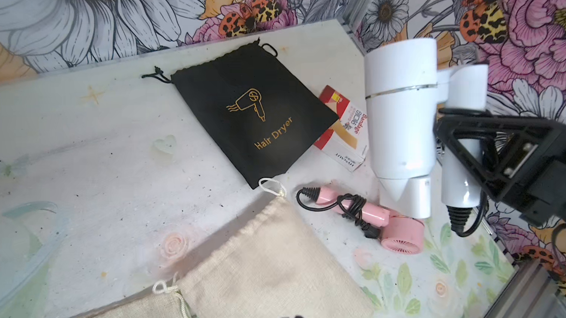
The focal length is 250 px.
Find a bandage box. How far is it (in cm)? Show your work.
Pixel: (342, 142)
Opposite edges: (324, 152), (356, 107)
Span in the image = sqrt((356 - 324)^2 + (152 - 107)^2) = 55 px
Actual span: about 11.4 cm
Distance from the camera = focal length * actual span / span in the image = 250 * 11.4 / 55 = 51.8 cm
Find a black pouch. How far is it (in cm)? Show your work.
Pixel: (255, 108)
Opposite edges: (219, 57), (298, 157)
Span in the image = sqrt((298 - 219)^2 + (157 - 57)^2) = 127 px
Actual span: about 24.1 cm
Distance from the camera = focal length * actual span / span in the image = 250 * 24.1 / 127 = 47.4 cm
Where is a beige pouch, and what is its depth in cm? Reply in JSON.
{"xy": [272, 275], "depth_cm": 39.0}
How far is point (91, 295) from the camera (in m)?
0.316
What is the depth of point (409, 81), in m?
0.233
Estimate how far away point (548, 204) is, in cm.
18.7
